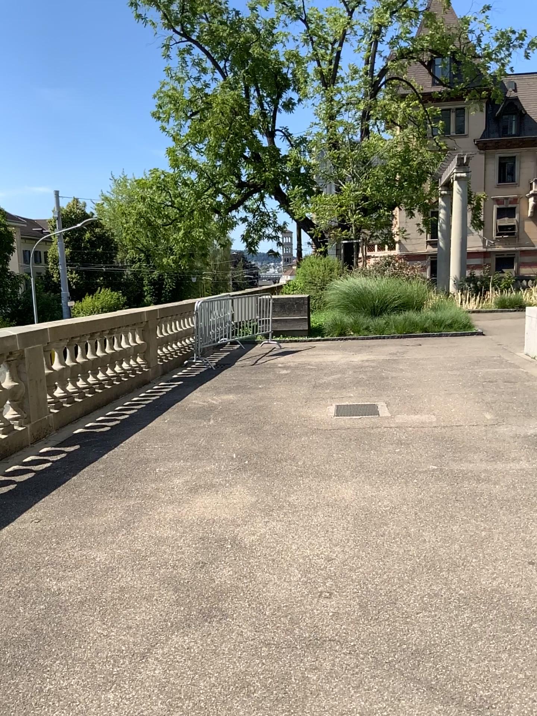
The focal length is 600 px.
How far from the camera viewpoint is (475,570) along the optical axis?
2826 millimetres

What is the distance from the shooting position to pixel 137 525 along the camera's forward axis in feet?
11.7

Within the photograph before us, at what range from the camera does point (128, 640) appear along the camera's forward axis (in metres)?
2.45

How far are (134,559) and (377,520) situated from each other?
1373 mm

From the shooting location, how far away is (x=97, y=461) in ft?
15.8

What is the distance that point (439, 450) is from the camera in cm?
443

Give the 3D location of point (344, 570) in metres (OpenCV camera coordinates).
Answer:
(0.37, 1.07, 2.90)

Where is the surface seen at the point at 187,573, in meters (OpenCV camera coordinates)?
(-0.40, 1.12, 2.98)

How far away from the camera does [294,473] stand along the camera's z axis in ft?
14.0

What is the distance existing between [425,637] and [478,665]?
0.23 metres

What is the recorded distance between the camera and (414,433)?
4.84 m

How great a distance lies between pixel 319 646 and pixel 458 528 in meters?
1.26

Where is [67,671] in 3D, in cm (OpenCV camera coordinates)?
(-77, 123, 229)

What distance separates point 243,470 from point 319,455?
0.59m

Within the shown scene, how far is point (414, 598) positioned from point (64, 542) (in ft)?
6.42

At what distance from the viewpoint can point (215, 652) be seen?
234 cm

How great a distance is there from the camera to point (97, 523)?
362 centimetres
